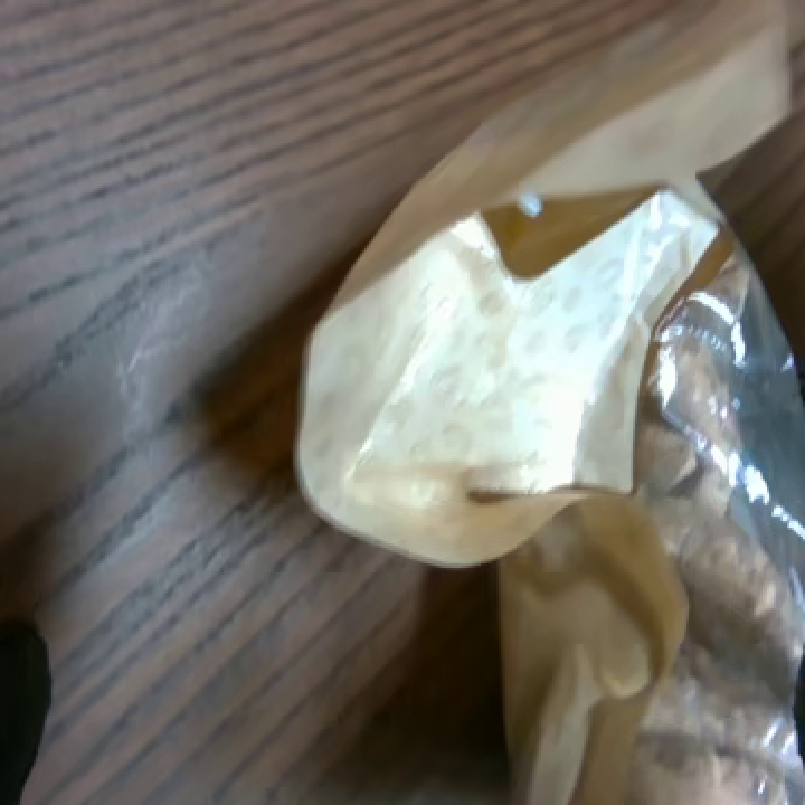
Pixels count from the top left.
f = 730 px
### What lateral and vertical jog brings the TCP onto the line toward the packet?
Needs 0.024m right and 0.018m up to point at the packet.

### How far does the TCP still need to travel forward to reach the level of the packet?
The packet: 0.039m.

